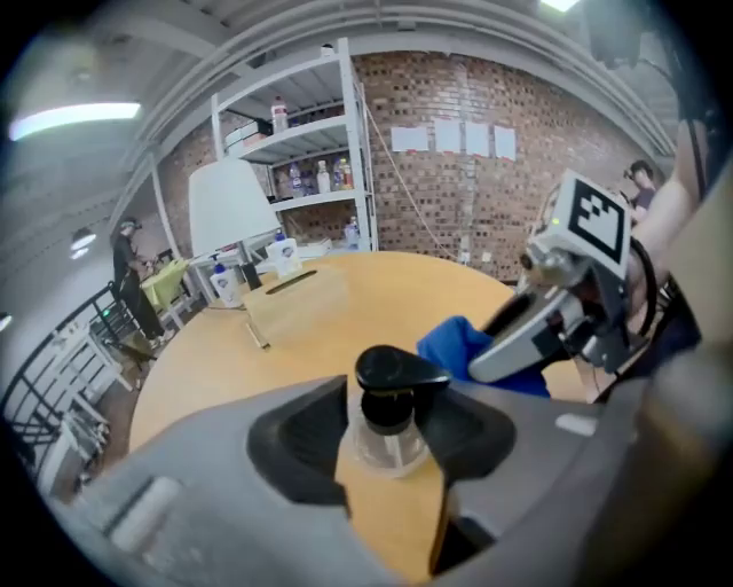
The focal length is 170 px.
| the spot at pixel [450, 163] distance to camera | 47.2in |
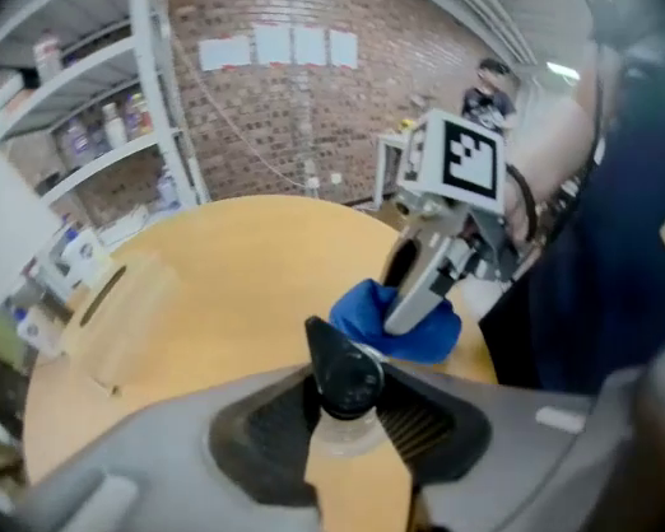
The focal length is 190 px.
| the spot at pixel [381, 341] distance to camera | 6.7in |
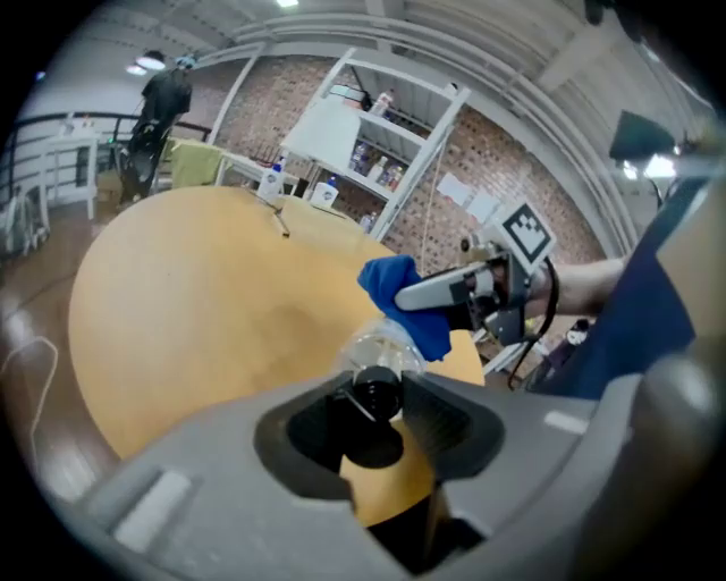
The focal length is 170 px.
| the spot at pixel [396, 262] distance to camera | 7.1in |
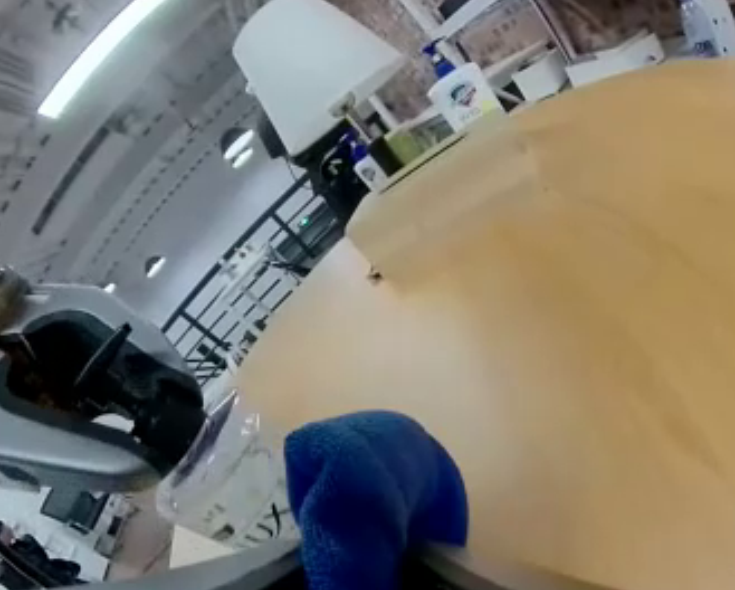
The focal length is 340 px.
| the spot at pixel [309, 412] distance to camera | 12.8in |
